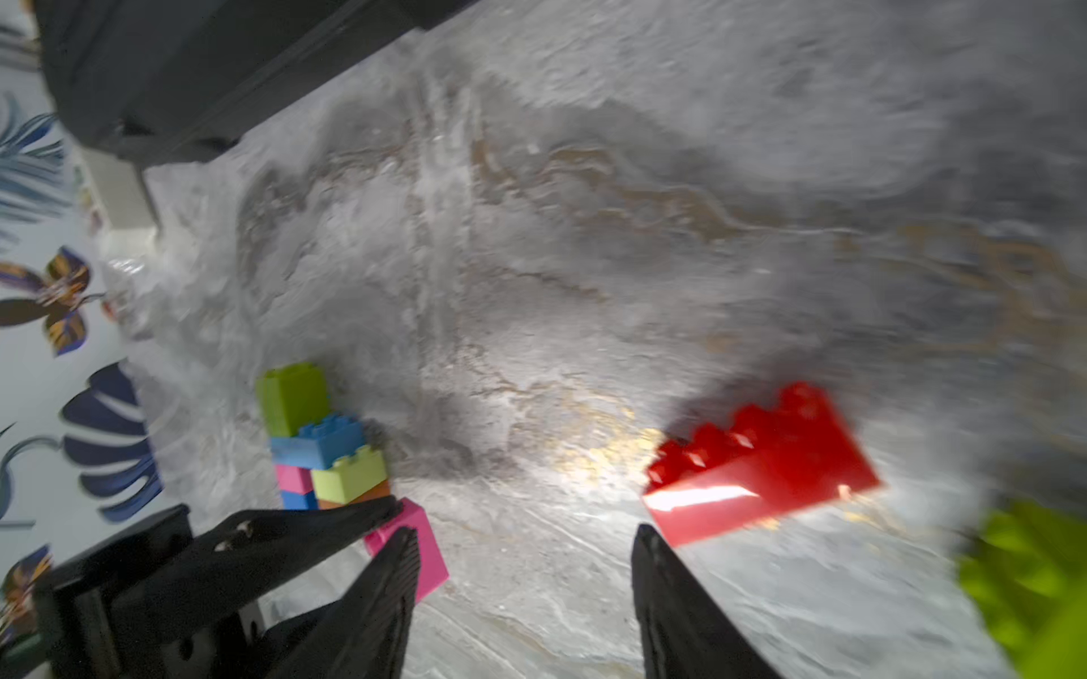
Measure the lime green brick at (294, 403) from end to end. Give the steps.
Physical size: about 3.9 cm
Edge pixels: (284, 367), (301, 426)
Size in pixels = sqrt((301 - 284)^2 + (426 - 367)^2) = 61 px
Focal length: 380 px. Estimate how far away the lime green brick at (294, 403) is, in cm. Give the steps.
Depth = focal length * physical size / size in pixels = 380 * 3.9 / 61 = 24.3 cm
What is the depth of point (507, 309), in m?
0.19
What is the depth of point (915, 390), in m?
0.12
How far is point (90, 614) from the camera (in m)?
0.13
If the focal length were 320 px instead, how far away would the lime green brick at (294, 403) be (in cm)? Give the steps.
Depth = focal length * physical size / size in pixels = 320 * 3.9 / 61 = 20.5 cm
